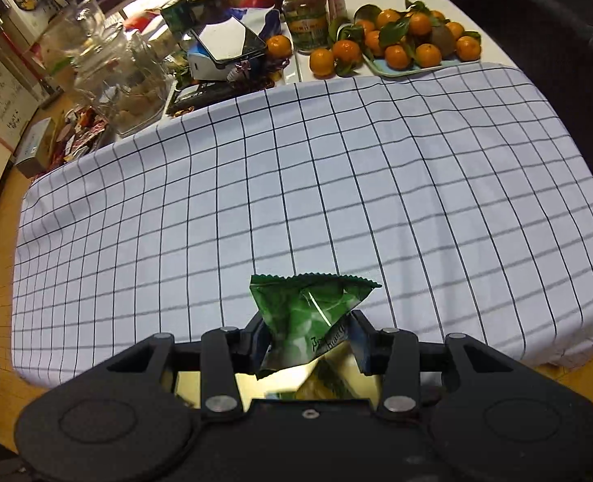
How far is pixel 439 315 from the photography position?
25.0 cm

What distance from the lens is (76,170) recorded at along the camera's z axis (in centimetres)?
40.7

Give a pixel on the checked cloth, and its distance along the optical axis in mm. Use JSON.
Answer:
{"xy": [346, 179], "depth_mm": 332}

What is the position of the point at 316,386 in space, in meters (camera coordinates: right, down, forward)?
(0.015, 0.120, 0.232)

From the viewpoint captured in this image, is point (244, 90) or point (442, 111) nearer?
point (442, 111)

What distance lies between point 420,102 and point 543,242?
9.27 inches

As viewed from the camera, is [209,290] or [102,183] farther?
[102,183]

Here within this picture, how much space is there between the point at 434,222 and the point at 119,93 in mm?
503

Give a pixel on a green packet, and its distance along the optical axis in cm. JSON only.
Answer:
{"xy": [308, 313], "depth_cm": 12.4}

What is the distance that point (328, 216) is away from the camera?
31.9 cm

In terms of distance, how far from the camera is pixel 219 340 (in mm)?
88

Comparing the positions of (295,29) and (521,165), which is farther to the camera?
(295,29)

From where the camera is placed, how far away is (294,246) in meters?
0.314

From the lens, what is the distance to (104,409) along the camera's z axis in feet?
0.155

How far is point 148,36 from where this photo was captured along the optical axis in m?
0.510

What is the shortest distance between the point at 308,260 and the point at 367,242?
6.1 centimetres

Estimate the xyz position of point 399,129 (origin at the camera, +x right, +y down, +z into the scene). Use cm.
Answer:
(12.5, -13.7, 34.0)

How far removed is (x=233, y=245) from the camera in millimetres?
332

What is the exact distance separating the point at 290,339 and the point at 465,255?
222 mm
